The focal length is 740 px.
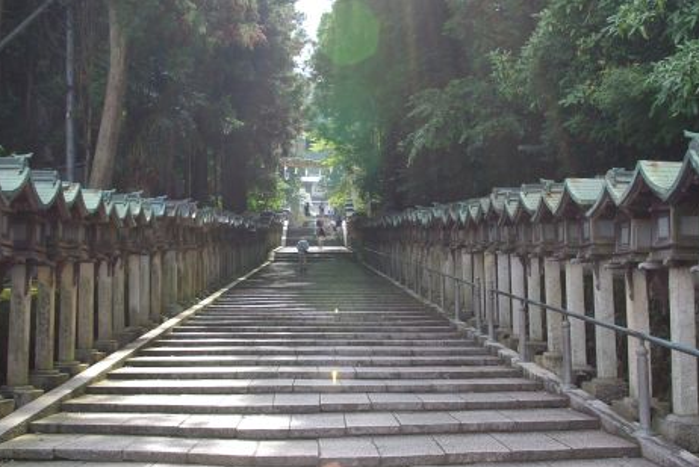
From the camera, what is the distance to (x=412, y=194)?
74.6 ft

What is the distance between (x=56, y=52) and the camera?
21702mm

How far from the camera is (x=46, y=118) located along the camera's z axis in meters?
21.6

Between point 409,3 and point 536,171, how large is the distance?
215 inches

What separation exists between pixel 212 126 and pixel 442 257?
36.3 feet

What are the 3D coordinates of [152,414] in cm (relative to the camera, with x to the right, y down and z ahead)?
(-219, 202, 822)

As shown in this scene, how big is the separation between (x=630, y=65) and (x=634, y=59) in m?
0.16

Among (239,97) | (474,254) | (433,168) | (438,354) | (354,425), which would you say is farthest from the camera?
(239,97)

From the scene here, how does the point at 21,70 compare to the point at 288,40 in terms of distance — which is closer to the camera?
the point at 21,70

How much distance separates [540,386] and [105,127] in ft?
36.1

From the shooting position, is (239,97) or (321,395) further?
(239,97)

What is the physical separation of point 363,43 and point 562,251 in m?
13.5

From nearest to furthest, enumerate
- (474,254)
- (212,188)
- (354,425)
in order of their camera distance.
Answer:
(354,425)
(474,254)
(212,188)

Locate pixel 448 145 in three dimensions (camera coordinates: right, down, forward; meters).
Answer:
(2.17, -1.93, 16.38)

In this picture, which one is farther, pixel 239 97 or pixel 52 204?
pixel 239 97

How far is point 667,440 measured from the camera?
6631 millimetres

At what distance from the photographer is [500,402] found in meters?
8.50

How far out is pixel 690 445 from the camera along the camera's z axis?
647 cm

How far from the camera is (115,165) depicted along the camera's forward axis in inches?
812

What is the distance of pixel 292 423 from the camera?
7610 mm

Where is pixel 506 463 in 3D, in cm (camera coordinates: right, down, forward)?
(140, 205, 671)

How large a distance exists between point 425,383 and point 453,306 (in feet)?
18.6

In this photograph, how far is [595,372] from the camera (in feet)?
29.6
